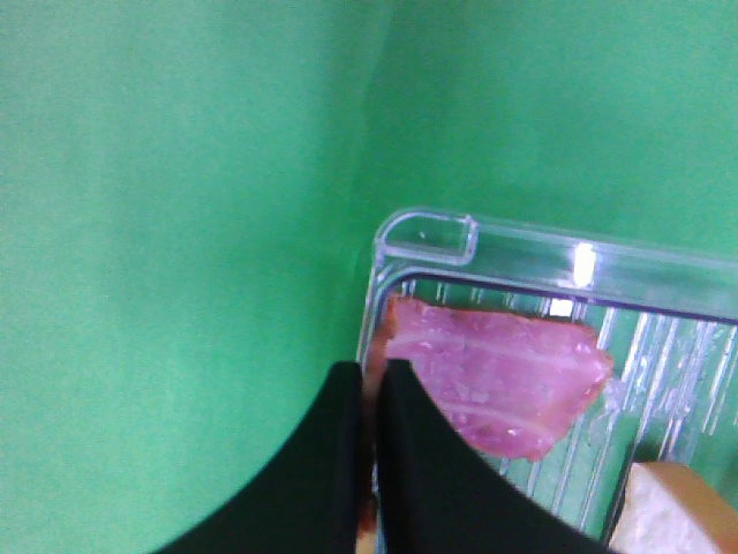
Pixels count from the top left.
Distance of the surface at column 724, row 472 from camera < 10 centimetres? Answer yes or no.
Answer:
no
how far apart the surface at column 724, row 472 and the surface at column 444, row 503
Spell it out.
Answer:
eighteen centimetres
Guess how far the surface at column 534, row 492 is from the lens. Spell it out.
Answer:
twenty centimetres
Distance between the surface at column 712, row 117 and the surface at column 423, row 62 please
Spell it out.
Answer:
nine centimetres
So how far away from us is the surface at column 444, row 503 in this picture? Spell it out.
Answer:
seven centimetres
From where this photo was taken, how far away is the surface at column 278, row 425? Spell it out.
Answer:
eighteen centimetres
How far is the surface at column 712, row 117 from where the picture was taken? Spell it out.
Answer:
seventeen centimetres
What depth does the camera see the surface at column 375, row 305 at? Spell it out.
Answer:
eighteen centimetres
